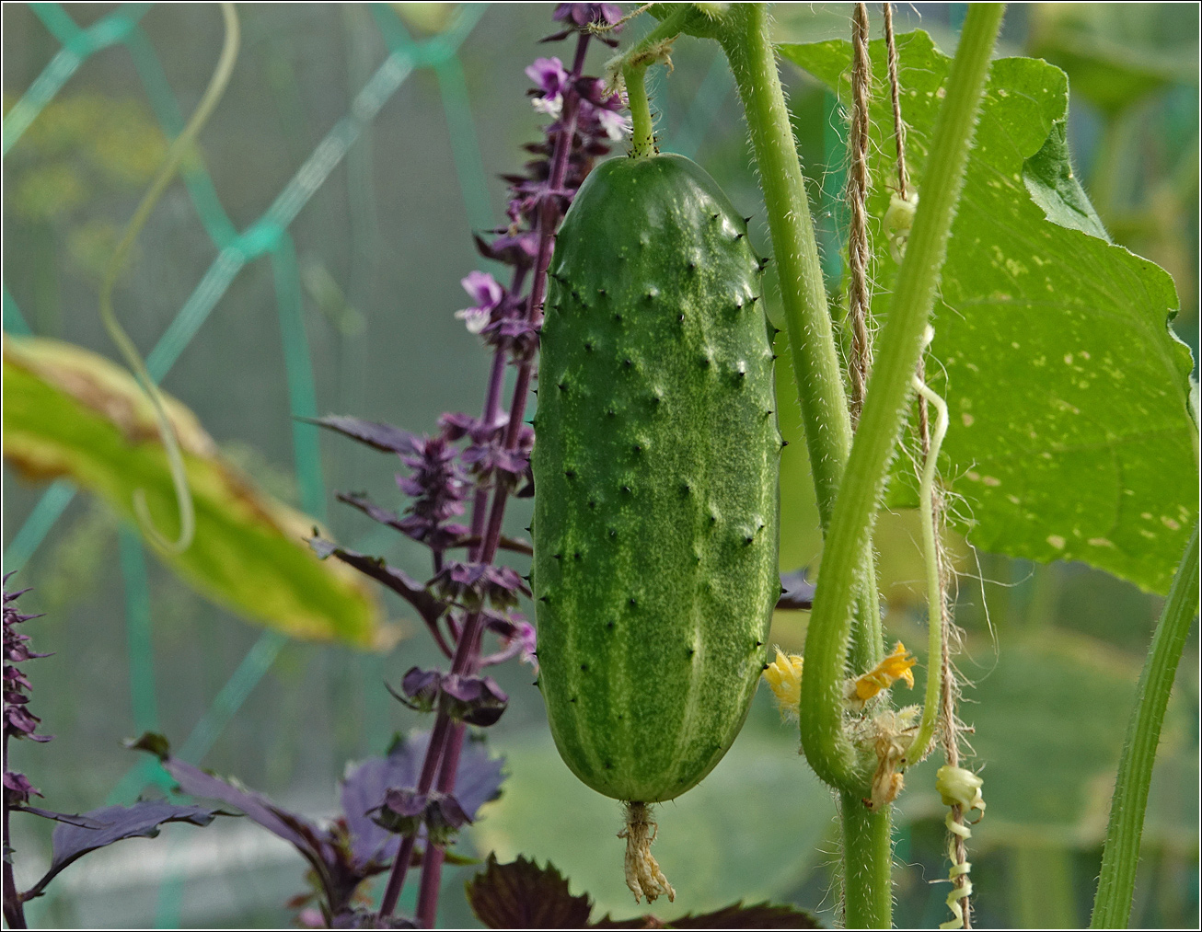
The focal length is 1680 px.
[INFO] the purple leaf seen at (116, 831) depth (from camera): 303 millimetres
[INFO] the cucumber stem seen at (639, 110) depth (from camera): 291 millimetres
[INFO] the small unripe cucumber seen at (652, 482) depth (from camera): 278 millimetres
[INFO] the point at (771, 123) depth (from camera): 289 millimetres
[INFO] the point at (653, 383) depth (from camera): 278 millimetres
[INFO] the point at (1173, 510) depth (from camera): 397 millimetres
